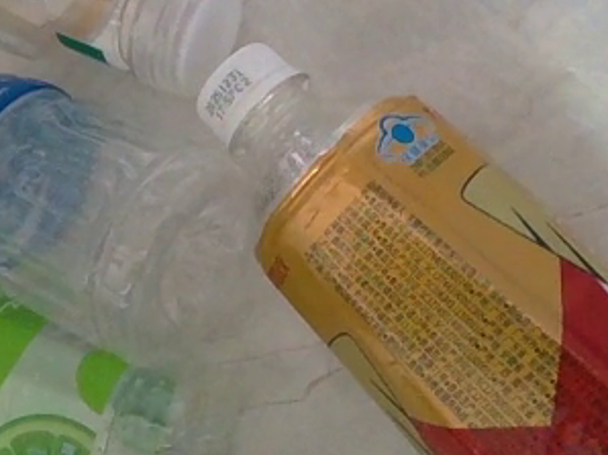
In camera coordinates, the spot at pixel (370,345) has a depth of 8.0 inches.
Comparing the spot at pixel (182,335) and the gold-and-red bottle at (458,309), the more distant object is the spot at pixel (182,335).
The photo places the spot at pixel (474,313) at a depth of 7.6 inches.
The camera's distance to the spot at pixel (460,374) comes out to 7.6 inches.
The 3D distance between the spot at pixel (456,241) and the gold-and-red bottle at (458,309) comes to 0.6 inches.
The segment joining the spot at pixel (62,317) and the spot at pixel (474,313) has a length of 4.3 inches.
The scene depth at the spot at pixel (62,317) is 8.7 inches.
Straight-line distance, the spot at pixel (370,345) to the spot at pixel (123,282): 2.5 inches.
